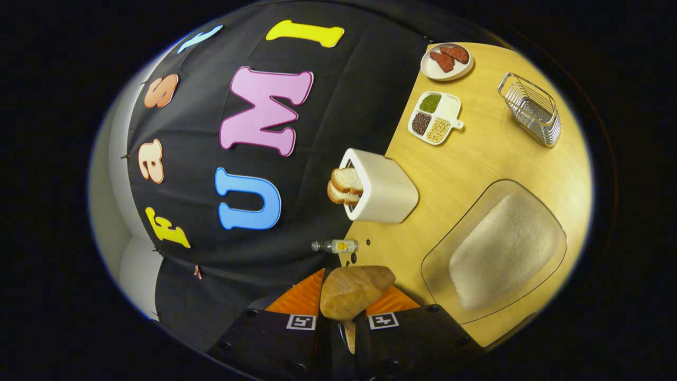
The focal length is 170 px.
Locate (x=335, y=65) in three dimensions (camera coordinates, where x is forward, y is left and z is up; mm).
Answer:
(437, 17, 519)

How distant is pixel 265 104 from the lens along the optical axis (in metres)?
0.460

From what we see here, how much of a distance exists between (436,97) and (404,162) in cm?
24.8

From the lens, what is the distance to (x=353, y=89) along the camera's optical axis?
499 millimetres

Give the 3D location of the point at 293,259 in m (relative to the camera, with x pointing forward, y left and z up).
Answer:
(0.835, 0.251, -0.394)

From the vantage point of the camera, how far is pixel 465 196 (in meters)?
0.282

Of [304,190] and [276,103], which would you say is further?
[304,190]

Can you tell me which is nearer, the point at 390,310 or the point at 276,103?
the point at 390,310

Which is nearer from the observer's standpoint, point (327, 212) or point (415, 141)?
point (415, 141)

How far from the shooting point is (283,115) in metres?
0.496

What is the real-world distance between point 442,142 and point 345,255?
2.310 ft

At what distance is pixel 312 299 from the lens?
0.083 metres

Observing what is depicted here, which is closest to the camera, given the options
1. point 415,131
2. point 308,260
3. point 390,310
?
point 390,310

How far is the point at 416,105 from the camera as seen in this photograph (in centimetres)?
40.7

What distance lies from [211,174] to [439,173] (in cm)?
76.3

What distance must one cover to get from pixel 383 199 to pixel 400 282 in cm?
30.0

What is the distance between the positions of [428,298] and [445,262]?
0.415 ft

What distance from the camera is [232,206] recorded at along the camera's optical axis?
61.4 centimetres

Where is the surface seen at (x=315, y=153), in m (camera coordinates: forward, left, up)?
(0.593, 0.087, 0.166)

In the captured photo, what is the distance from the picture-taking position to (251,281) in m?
0.902

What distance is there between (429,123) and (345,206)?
1.133 feet

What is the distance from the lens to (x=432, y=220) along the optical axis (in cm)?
36.2

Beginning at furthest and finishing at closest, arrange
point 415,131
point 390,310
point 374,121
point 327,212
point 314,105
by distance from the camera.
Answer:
point 327,212 > point 374,121 > point 314,105 > point 415,131 > point 390,310
